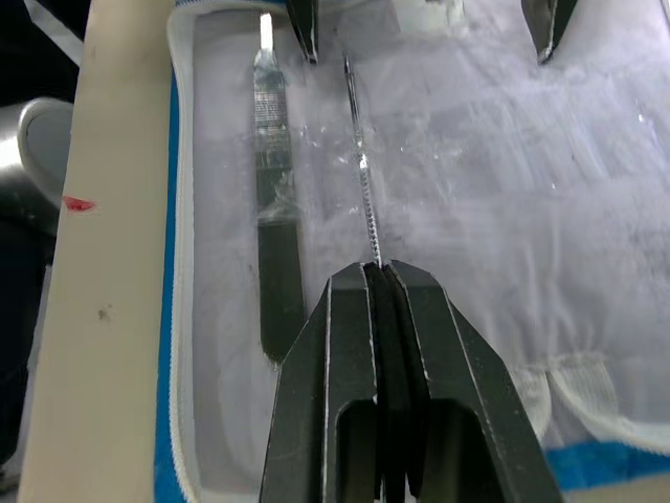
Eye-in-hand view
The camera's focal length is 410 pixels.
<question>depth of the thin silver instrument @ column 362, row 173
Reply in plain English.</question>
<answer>Looking through the camera, the thin silver instrument @ column 362, row 173 is about 120 millimetres away.</answer>
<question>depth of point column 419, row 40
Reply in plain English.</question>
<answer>Looking through the camera, point column 419, row 40 is about 142 millimetres away.</answer>
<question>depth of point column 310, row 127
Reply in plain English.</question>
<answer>Looking through the camera, point column 310, row 127 is about 126 millimetres away.</answer>
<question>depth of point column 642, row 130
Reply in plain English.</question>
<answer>Looking through the camera, point column 642, row 130 is about 125 millimetres away.</answer>
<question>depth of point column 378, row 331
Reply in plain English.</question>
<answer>Looking through the camera, point column 378, row 331 is about 74 millimetres away.</answer>
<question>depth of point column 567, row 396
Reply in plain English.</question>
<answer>Looking through the camera, point column 567, row 396 is about 95 millimetres away.</answer>
